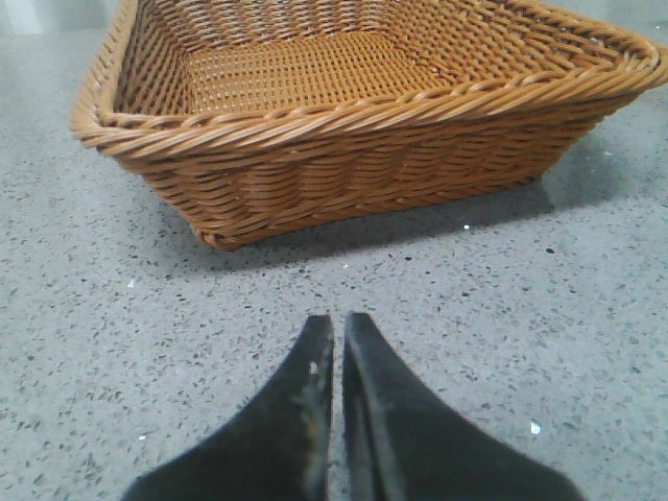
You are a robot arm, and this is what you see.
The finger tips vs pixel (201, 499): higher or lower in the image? higher
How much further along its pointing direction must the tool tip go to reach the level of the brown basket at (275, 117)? approximately 3.1 in
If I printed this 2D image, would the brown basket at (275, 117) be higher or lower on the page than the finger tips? higher
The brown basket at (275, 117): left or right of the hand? left
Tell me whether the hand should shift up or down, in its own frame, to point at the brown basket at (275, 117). up
